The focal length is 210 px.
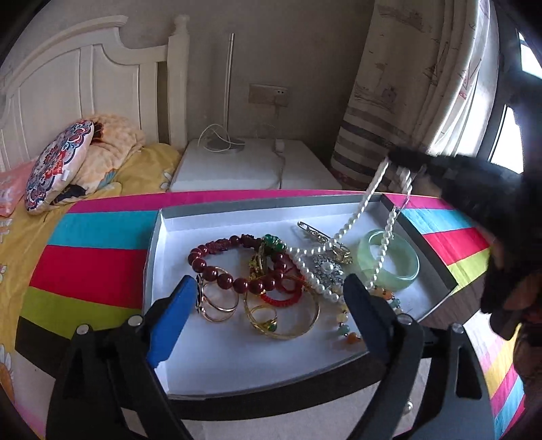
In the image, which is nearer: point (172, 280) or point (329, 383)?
point (329, 383)

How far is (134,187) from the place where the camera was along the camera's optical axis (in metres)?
0.53

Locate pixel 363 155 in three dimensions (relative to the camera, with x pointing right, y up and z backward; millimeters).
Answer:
(320, 230, -647)

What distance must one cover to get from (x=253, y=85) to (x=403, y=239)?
2.680 feet

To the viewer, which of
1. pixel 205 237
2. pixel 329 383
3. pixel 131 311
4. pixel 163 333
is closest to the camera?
pixel 163 333

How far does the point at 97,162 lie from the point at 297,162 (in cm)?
69.9

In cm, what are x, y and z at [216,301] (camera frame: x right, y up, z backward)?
(-4.2, -6.2, -15.4)

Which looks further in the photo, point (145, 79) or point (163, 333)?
point (145, 79)

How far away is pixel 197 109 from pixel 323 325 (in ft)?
2.90

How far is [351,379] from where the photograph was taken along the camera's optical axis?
118 mm

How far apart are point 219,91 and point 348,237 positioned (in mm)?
796

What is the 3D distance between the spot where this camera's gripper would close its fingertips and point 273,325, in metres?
0.04

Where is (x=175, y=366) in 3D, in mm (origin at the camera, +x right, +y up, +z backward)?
(-68, -103, -112)

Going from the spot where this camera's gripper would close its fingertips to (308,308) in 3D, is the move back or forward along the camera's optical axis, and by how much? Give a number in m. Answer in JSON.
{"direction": "forward", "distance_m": 0.033}

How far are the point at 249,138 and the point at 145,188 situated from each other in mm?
504

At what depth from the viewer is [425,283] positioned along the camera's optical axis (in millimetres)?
189

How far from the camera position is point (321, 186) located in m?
0.62

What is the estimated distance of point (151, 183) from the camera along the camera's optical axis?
55.2cm

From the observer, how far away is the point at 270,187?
23.05 inches

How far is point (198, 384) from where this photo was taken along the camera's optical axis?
0.10 metres

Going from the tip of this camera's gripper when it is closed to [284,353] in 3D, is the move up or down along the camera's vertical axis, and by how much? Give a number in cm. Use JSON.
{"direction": "down", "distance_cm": 6.2}

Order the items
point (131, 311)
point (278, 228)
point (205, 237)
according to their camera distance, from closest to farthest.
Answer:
point (131, 311)
point (205, 237)
point (278, 228)

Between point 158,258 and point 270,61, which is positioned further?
point 270,61

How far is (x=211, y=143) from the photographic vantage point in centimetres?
75.9

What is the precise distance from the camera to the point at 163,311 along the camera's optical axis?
75 mm

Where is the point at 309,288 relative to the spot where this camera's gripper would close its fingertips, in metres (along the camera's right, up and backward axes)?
(0.034, -0.022, -0.041)

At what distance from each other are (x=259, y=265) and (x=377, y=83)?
27.52 inches
